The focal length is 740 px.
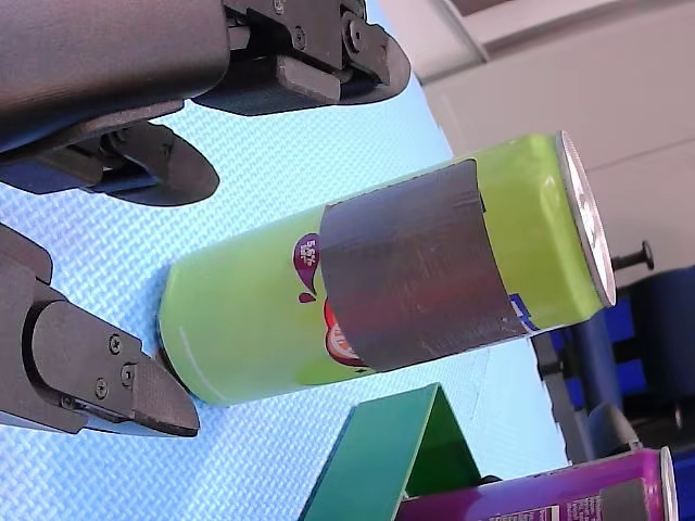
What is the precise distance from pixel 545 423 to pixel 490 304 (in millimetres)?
533

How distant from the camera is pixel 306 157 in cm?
37.8

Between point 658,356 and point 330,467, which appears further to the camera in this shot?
point 658,356

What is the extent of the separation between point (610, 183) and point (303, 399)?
6.879ft

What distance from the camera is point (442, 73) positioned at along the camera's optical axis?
220.7 centimetres

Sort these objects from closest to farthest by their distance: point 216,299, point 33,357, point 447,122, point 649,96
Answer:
point 33,357, point 216,299, point 649,96, point 447,122

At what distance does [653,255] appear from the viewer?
2136 millimetres

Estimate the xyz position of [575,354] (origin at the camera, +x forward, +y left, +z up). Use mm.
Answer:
(1965, -801, -164)

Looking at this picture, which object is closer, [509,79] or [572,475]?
[572,475]

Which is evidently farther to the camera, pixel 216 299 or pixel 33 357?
pixel 216 299

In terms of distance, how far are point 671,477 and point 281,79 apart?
23.4 centimetres

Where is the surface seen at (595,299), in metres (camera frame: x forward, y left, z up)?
(0.183, -0.081, 0.000)

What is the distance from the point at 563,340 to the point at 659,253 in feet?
1.583

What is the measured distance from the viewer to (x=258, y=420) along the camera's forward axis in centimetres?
27.9

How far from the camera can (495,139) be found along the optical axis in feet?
7.239

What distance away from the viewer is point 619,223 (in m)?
2.143

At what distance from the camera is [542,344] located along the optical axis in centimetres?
228.6

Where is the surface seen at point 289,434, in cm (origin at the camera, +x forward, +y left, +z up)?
(29.4, 0.3, -5.6)

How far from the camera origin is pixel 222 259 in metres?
0.233

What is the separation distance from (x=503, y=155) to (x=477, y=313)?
1.71 inches

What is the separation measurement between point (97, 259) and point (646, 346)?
223.0cm

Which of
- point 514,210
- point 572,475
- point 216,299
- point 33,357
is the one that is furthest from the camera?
point 572,475

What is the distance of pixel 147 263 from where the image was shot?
0.812 feet
